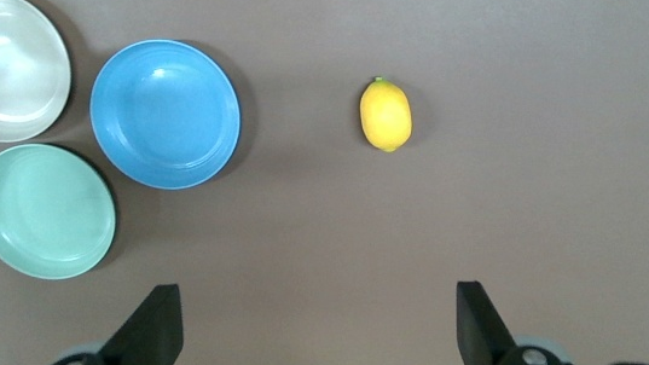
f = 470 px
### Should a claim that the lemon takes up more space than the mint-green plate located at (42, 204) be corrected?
yes

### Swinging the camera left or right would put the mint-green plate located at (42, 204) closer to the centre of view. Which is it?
left

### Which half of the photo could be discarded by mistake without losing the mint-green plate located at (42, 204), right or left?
right

